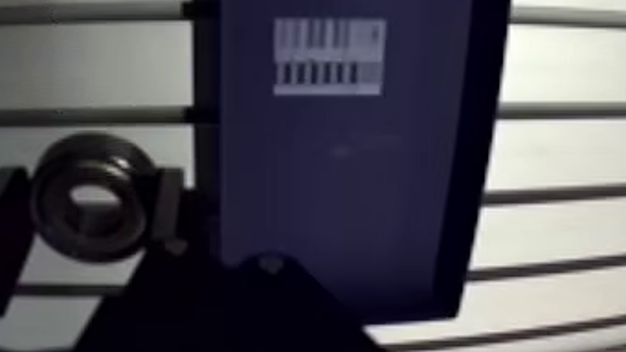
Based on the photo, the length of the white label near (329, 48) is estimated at 50 mm.
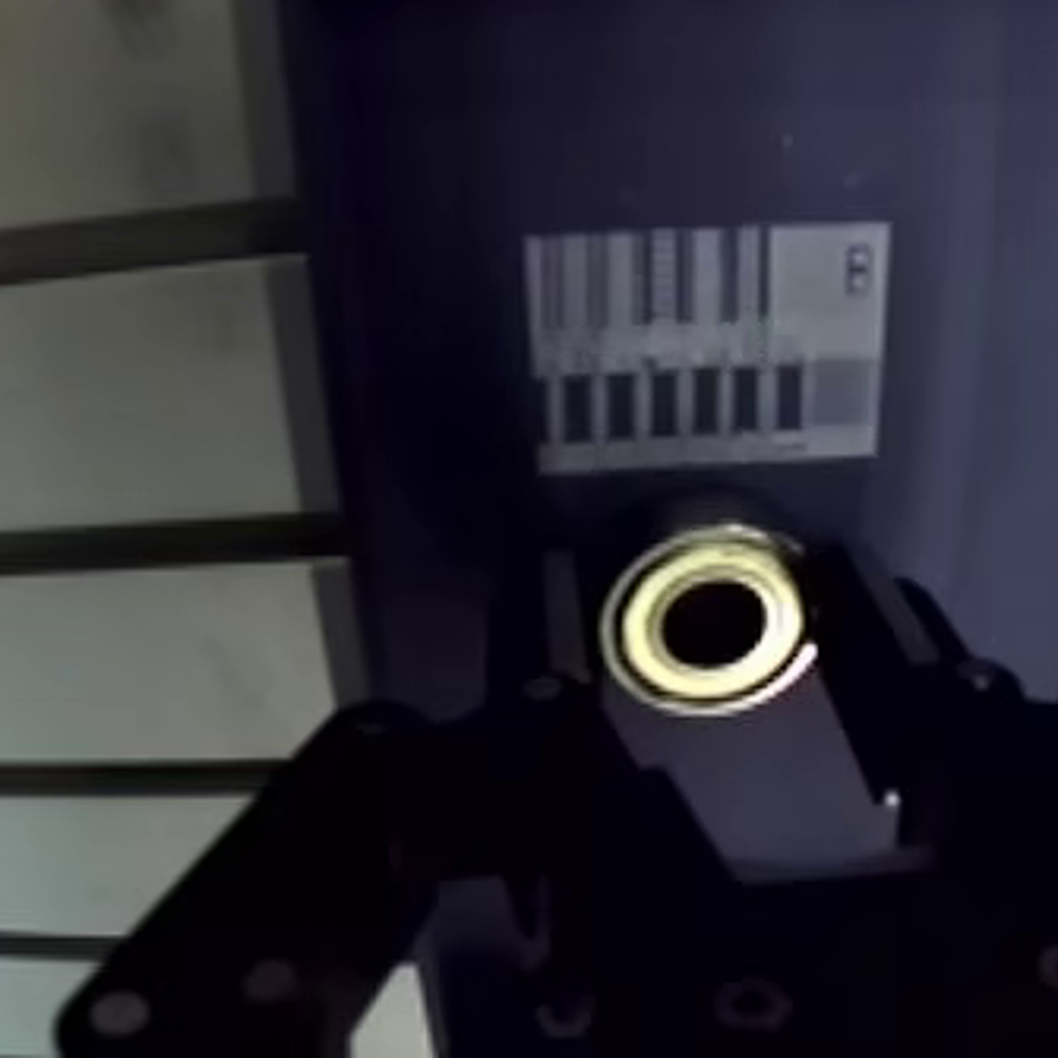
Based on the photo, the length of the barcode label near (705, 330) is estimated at 50 mm.
